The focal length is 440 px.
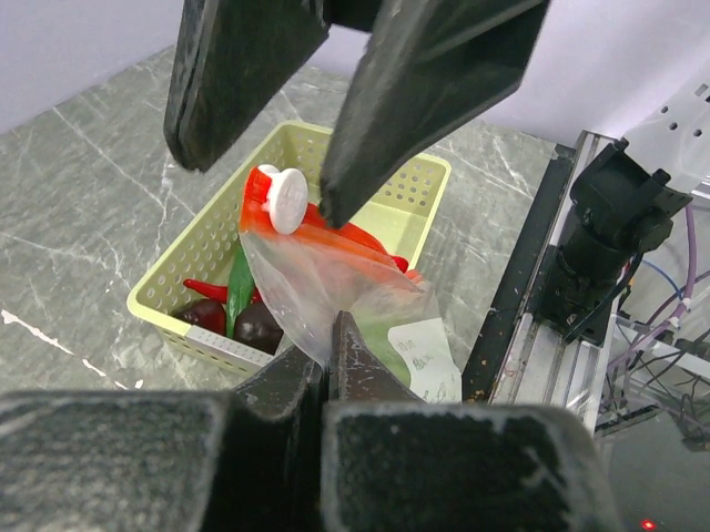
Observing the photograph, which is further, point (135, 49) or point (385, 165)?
point (135, 49)

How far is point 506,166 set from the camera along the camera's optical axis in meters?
0.615

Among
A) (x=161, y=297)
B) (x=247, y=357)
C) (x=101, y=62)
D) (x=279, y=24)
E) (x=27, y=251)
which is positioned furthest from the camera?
(x=101, y=62)

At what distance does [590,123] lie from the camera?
2.169ft

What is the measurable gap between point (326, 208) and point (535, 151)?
0.642 metres

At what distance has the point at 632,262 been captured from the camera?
1.364 feet

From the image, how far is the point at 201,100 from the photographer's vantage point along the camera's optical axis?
9.2 cm

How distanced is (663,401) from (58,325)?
0.998m

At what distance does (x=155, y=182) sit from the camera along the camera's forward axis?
561mm

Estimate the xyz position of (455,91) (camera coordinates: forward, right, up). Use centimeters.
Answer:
(11.2, 2.6, 4.6)

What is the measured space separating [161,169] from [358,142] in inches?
22.64

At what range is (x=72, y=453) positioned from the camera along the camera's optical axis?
3.1 cm

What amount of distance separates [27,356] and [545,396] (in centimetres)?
48.5

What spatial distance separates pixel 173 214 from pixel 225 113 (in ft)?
1.531

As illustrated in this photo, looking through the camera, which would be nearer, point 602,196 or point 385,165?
point 385,165

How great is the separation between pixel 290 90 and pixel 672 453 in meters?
0.908

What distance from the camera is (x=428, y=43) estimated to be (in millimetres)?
85

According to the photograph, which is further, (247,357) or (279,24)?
(247,357)

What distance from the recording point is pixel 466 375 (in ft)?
1.384

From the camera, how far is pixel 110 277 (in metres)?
0.463

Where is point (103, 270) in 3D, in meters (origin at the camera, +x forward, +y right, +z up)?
(0.468, -0.272, -0.002)

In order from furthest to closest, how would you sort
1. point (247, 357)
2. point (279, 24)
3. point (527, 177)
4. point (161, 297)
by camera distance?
point (527, 177) → point (161, 297) → point (247, 357) → point (279, 24)

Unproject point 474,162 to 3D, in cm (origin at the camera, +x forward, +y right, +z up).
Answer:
(61.9, 17.2, 15.2)
